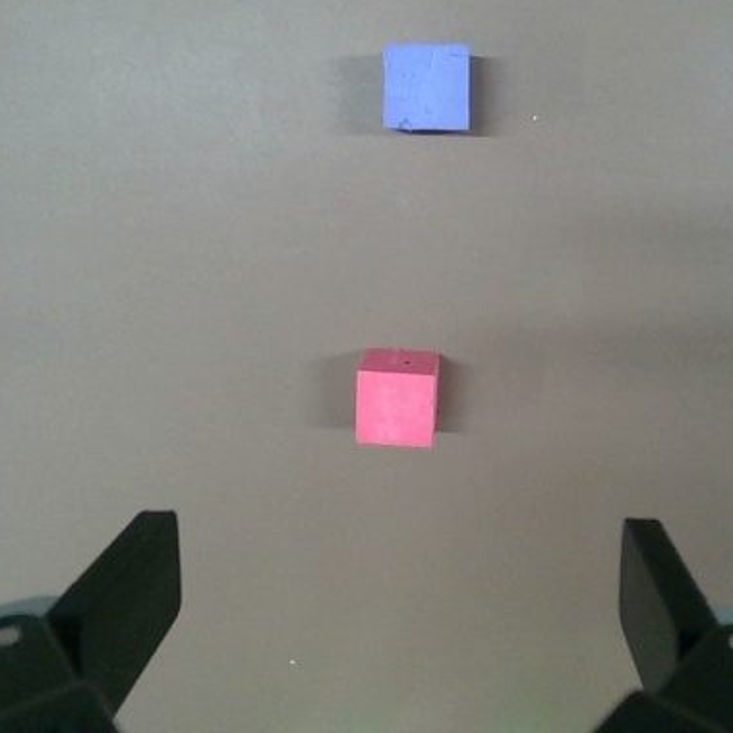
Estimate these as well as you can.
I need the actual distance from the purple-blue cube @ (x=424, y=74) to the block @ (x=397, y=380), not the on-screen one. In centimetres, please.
Roughly 22.8 centimetres.
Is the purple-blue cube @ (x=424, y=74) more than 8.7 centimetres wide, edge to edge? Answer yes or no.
No.
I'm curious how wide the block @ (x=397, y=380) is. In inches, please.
2.5 inches or so.
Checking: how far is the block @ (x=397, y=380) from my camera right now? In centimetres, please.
Estimated at 57.5 centimetres.
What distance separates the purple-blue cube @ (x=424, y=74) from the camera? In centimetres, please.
53.3 centimetres or so.
